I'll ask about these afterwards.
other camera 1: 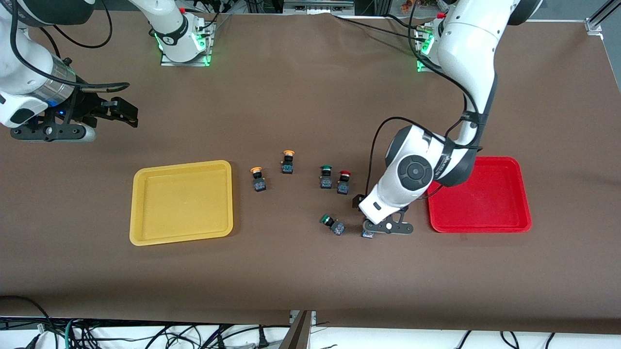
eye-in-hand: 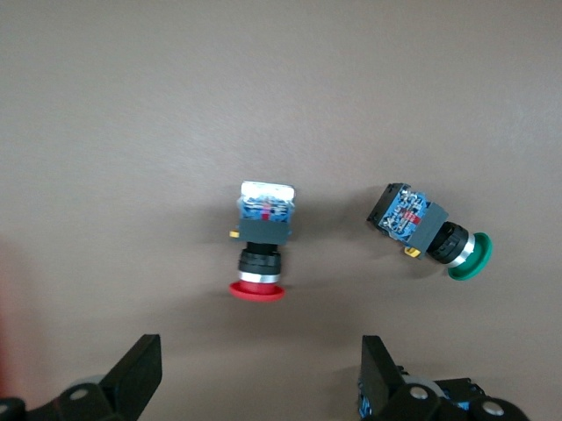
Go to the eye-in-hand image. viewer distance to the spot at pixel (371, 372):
5.2in
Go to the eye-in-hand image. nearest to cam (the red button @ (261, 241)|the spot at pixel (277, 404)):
the red button @ (261, 241)
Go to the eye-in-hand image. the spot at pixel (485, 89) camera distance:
9.8in
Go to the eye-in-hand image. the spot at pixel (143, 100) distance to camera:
9.2in
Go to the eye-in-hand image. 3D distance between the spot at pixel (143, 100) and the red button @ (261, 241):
5.0in
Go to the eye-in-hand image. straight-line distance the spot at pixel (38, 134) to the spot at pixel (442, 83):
11.3in
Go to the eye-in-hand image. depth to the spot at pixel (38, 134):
9.2in
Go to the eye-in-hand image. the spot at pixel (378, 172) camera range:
9.8in
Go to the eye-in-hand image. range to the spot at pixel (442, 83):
9.7in
